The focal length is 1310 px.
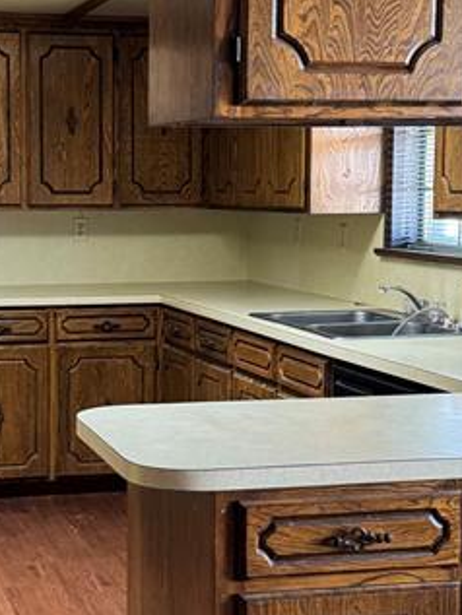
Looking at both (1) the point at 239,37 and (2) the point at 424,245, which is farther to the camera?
(2) the point at 424,245

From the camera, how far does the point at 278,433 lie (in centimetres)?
259

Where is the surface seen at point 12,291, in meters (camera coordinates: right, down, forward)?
(-1.03, -0.07, 6.12)

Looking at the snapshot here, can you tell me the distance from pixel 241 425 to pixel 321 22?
810 millimetres

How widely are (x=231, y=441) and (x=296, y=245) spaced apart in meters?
3.72

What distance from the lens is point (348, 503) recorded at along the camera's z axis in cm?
238

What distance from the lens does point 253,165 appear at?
19.1ft

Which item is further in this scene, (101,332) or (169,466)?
(101,332)

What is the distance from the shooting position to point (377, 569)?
95.0 inches

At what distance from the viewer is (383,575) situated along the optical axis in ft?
7.94

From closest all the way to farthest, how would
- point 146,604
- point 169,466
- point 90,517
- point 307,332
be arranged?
point 169,466 → point 146,604 → point 307,332 → point 90,517

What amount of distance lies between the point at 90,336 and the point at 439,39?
370 cm

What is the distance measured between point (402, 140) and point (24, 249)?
2181mm

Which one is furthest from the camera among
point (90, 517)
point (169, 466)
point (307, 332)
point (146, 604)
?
point (90, 517)

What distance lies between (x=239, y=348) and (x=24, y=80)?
1.89m

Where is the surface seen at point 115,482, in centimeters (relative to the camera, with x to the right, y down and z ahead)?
(-54, 82, 616)

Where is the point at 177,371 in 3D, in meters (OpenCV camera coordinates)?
(-0.24, 0.29, 5.87)

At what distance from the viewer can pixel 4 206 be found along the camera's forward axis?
613cm

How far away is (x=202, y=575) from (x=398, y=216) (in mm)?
3088

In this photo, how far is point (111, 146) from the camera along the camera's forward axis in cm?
627

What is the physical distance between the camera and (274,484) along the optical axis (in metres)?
2.31

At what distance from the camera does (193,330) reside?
566 centimetres
